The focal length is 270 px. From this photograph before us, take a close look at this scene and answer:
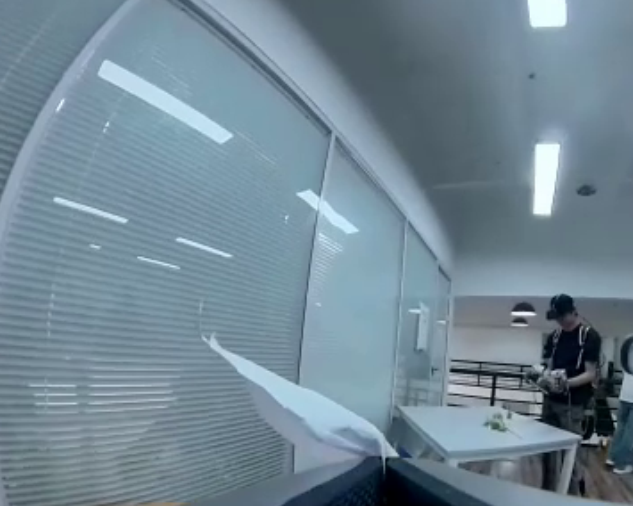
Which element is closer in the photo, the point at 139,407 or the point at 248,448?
the point at 139,407

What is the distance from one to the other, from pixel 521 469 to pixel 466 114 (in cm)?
390.8

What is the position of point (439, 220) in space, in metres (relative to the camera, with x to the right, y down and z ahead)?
(1.591, -0.497, 3.400)

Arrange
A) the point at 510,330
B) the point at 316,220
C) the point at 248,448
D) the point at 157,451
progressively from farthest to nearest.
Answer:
the point at 510,330
the point at 316,220
the point at 248,448
the point at 157,451

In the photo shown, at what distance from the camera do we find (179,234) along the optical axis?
2.916 feet

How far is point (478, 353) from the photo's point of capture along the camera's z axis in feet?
20.229

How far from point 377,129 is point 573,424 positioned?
272.3 centimetres

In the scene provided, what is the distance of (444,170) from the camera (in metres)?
3.450

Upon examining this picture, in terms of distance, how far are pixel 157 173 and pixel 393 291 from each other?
1731mm

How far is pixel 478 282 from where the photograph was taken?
376.3 cm

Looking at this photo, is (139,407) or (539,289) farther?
(539,289)

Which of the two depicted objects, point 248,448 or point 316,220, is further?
point 316,220

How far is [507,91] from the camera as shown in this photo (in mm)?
2181

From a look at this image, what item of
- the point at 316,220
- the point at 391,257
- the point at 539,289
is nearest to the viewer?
the point at 316,220

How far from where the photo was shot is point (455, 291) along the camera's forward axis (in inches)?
155.23

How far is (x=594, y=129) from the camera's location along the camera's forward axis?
2077 millimetres

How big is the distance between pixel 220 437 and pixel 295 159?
1.234 meters

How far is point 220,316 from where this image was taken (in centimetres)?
95.5

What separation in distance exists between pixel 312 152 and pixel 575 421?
98.98 inches

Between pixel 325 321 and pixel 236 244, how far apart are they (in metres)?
0.611

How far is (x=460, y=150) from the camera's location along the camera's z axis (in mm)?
3055

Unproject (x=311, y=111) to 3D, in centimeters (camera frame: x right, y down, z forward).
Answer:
(-4.9, -75.2, 145.0)

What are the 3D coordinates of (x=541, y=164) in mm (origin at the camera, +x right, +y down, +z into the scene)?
(1851, -899, 1881)
